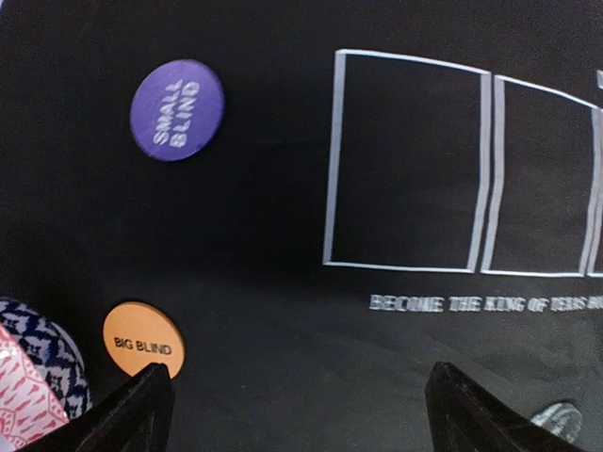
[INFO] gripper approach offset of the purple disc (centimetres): 7.8
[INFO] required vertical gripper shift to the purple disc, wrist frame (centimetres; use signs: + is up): +7.6
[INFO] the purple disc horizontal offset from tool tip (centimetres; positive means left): +5.6
